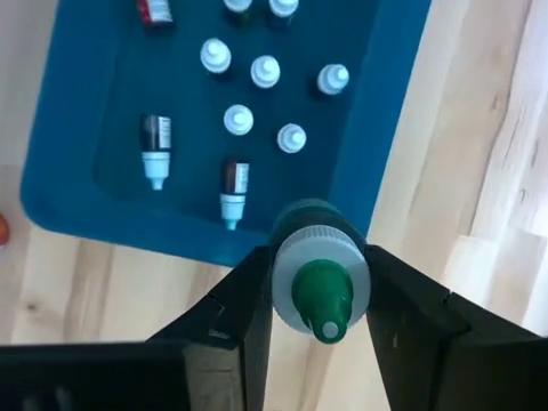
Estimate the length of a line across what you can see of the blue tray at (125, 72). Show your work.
Physical span ≈ 20.4 cm
Edge pixels: (32, 133), (393, 133)
Span in pixels = 393 − 32 = 361 px
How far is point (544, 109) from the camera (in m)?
0.297
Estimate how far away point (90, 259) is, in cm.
25.9
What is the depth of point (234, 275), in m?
0.085
